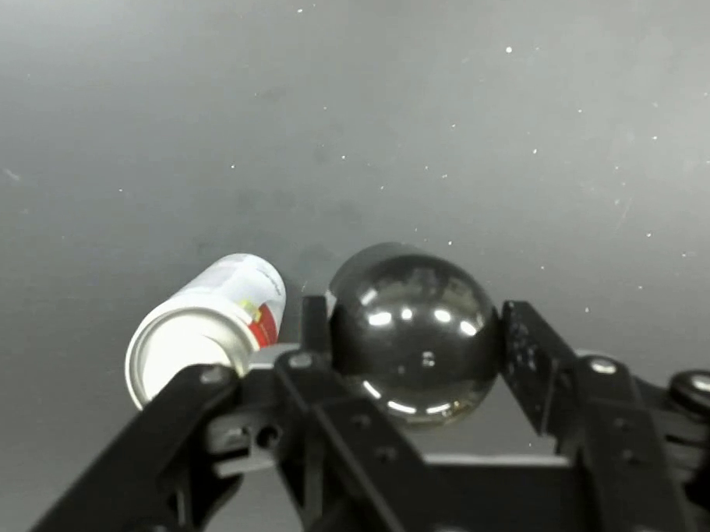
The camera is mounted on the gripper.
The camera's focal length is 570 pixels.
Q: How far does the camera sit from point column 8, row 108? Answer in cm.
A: 32.0 cm
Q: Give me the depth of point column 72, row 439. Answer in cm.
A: 35.3 cm
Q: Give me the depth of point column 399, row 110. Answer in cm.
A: 33.7 cm
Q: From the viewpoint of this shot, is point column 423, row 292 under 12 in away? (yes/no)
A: Yes
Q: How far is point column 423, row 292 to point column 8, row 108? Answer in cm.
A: 28.9 cm
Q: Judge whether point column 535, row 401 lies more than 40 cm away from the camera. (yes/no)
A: No
